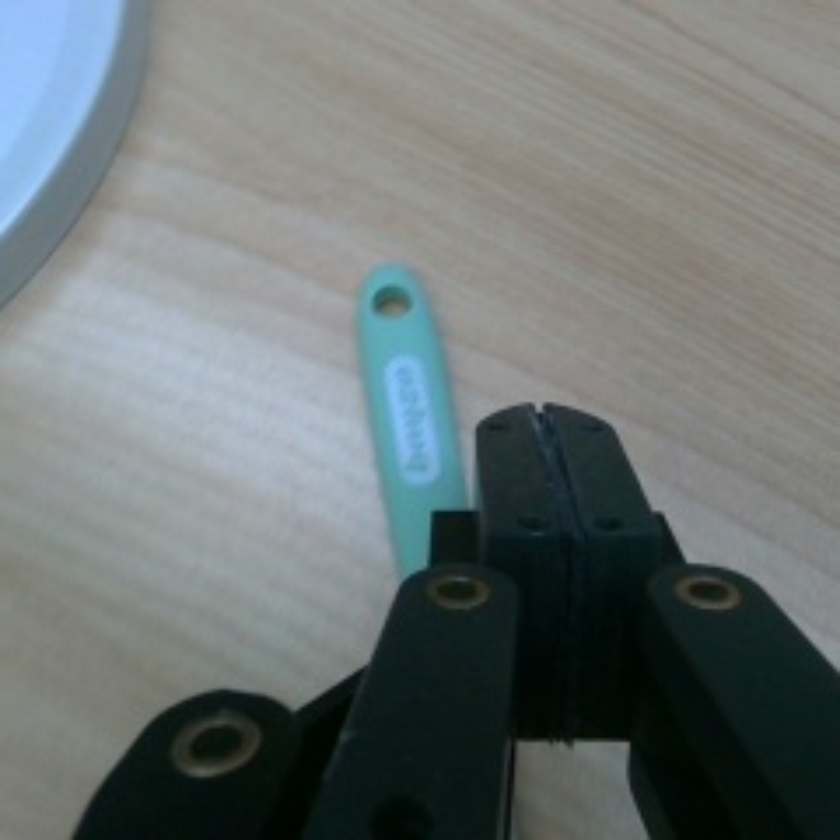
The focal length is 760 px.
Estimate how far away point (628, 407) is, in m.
0.144
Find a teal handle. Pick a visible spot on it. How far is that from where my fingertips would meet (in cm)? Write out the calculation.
Where the fingertips would meet: at (535, 463), depth ≈ 11.2 cm
Teal handle: at (407, 379), depth ≈ 13.9 cm
Forward = object depth - fingertip depth = 13.9 - 11.2 = 2.7 cm
Right of the fingertips ≈ -2.1 cm
Down from the fingertips ≈ -1.4 cm
Distance = √(forward² + right² + down²) = √(2.7² + (-2.1)² + (-1.4)²) = 3.7 cm
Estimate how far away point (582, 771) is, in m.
0.123
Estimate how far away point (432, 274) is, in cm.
15.3
